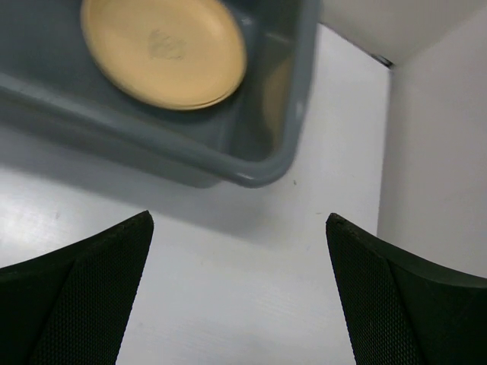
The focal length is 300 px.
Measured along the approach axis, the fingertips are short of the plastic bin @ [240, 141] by 20.0 centimeters.
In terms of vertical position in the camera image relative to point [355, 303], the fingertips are further up.
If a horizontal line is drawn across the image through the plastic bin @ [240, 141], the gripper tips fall below it.
